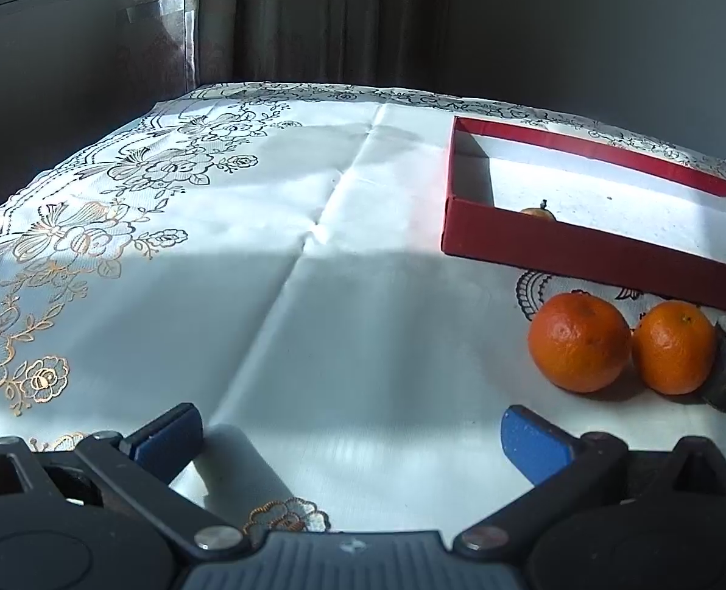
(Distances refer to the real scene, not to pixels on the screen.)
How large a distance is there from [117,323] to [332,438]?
0.386 ft

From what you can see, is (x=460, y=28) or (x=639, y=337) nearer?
(x=639, y=337)

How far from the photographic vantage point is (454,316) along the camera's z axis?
211mm

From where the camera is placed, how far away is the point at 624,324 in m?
0.169

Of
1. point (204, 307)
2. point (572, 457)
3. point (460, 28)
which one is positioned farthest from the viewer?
point (460, 28)

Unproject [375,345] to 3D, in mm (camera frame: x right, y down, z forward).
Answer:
(5, 21, 193)

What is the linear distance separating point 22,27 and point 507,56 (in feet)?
3.835

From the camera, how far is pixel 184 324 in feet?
0.644

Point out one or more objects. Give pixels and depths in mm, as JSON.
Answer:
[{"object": "flowered tablecloth", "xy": [151, 229], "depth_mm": 262}, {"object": "tray", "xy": [608, 259], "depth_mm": 230}]

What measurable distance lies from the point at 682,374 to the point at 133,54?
31.85 inches

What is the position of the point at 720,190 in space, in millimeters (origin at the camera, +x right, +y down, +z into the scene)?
(361, -106, 343)

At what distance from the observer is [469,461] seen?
148 mm

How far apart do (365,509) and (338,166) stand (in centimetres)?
27.4

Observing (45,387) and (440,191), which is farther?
(440,191)

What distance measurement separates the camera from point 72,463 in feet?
0.259

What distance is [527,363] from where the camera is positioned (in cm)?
18.8

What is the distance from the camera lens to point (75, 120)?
60.5cm

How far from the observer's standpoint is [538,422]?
0.117 m
